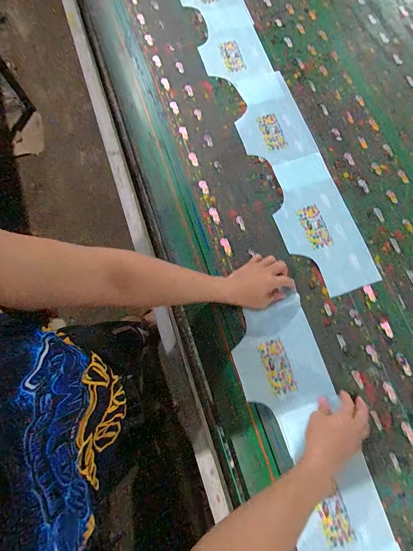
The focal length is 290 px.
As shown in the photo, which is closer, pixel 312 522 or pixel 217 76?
pixel 312 522

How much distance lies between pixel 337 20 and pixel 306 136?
16.66 inches

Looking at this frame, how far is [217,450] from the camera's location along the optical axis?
53.3 centimetres

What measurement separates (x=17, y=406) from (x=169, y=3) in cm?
104.0

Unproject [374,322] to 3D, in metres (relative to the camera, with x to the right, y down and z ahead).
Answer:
(0.344, 0.096, 0.588)

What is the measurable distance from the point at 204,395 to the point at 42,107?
133.1 centimetres

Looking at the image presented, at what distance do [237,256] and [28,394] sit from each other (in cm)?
44.7

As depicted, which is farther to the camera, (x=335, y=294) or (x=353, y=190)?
(x=353, y=190)

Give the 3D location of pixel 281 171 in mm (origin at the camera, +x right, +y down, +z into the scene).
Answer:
(177, -244, 674)

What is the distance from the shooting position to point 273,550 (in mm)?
362

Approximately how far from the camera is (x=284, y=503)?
39.4 cm

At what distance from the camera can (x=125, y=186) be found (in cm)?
70.5

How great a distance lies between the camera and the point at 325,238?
0.63 m

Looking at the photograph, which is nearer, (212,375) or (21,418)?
(21,418)

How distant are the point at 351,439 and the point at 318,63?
0.88 m

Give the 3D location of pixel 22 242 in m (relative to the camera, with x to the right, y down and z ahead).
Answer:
(-0.203, -0.036, 0.316)

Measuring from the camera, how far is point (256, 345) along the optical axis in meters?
0.57

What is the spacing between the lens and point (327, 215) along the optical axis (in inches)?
25.46

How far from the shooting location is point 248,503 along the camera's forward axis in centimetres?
40.3

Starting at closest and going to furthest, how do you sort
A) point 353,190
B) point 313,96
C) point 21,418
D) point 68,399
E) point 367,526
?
point 21,418 < point 68,399 < point 367,526 < point 353,190 < point 313,96

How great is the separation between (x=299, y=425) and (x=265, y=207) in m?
0.45

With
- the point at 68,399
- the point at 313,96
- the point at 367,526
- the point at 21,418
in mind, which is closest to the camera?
the point at 21,418
